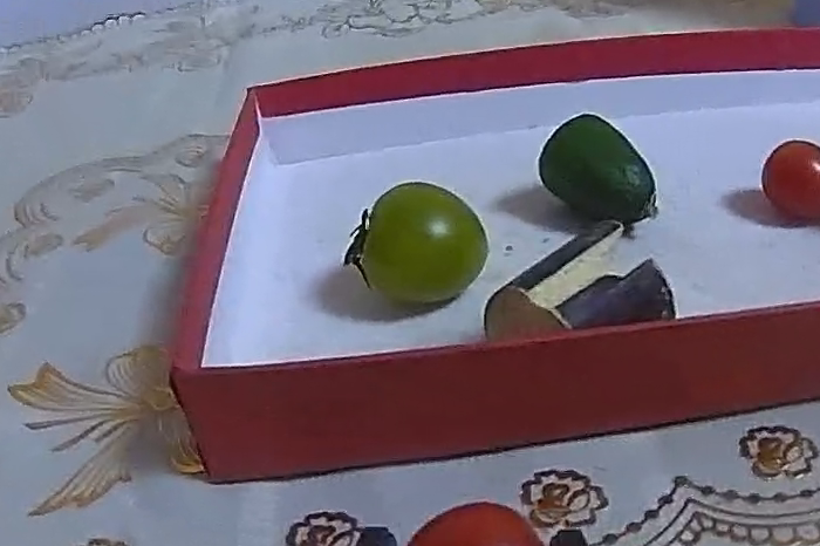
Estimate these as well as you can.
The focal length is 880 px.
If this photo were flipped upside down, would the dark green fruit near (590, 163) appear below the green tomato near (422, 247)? Yes
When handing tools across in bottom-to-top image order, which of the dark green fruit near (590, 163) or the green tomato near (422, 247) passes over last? The dark green fruit
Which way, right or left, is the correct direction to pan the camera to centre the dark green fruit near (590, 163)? Right
